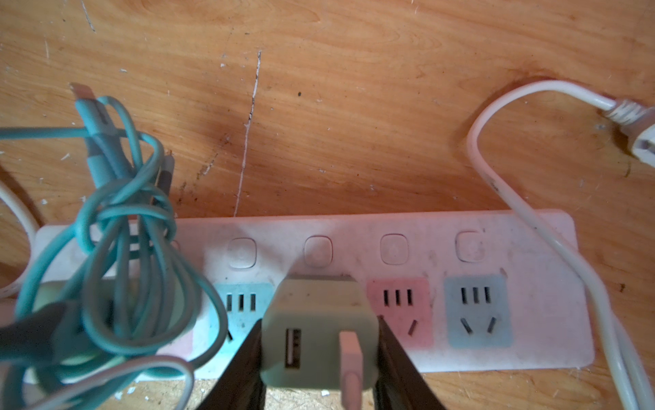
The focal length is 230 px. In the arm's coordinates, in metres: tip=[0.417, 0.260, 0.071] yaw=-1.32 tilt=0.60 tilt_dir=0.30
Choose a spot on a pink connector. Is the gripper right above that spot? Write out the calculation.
Pink connector: pixel (350, 358)
Going straight down, the gripper lands at: (317, 329)
Error right in the image ≈ 0.011 m
Error up in the image ≈ 0.003 m
Image right, in the arm's axes = (cos(yaw), sin(yaw)) = (cos(-1.32), sin(-1.32)) = (0.248, -0.969)
Image up, in the arm's axes = (-sin(yaw), cos(yaw)) = (0.969, 0.248)
Move = error right × image right + error up × image up = 0.011 × (0.248, -0.969) + 0.003 × (0.969, 0.248) = (0.006, -0.010) m
Target = tip + move = (0.417, 0.260) + (0.006, -0.010) = (0.423, 0.250) m
Distance to move = √(0.006² + (-0.010)²) = 0.012 m
Lined up (within 0.02 m)? 0.012 < 0.02, so yes
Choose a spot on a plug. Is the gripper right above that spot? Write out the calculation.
Plug: pixel (319, 330)
Going straight down, the gripper lands at: (317, 329)
Error right in the image ≈ 0.002 m
Error up in the image ≈ 0.007 m
Image right, in the arm's axes = (cos(yaw), sin(yaw)) = (cos(-1.32), sin(-1.32)) = (0.248, -0.969)
Image up, in the arm's axes = (-sin(yaw), cos(yaw)) = (0.969, 0.248)
Move = error right × image right + error up × image up = 0.002 × (0.248, -0.969) + 0.007 × (0.969, 0.248) = (0.007, 0.000) m
Target = tip + move = (0.417, 0.260) + (0.007, 0.000) = (0.424, 0.260) m
Distance to move = √(0.007² + 0.000²) = 0.007 m
Lined up (within 0.02 m)? 0.007 < 0.02, so yes
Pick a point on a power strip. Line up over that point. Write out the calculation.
Power strip: pixel (531, 248)
Going straight down, the gripper lands at: (317, 329)
Error right in the image ≈ 0.119 m
Error up in the image ≈ 0.027 m
Image right, in the arm's axes = (cos(yaw), sin(yaw)) = (cos(-1.32), sin(-1.32)) = (0.248, -0.969)
Image up, in the arm's axes = (-sin(yaw), cos(yaw)) = (0.969, 0.248)
Move = error right × image right + error up × image up = 0.119 × (0.248, -0.969) + 0.027 × (0.969, 0.248) = (0.056, -0.109) m
Target = tip + move = (0.417, 0.260) + (0.056, -0.109) = (0.473, 0.151) m
Distance to move = √(0.056² + (-0.109)²) = 0.123 m
Lined up already (within 0.02 m)? 0.123 ≥ 0.02, so no
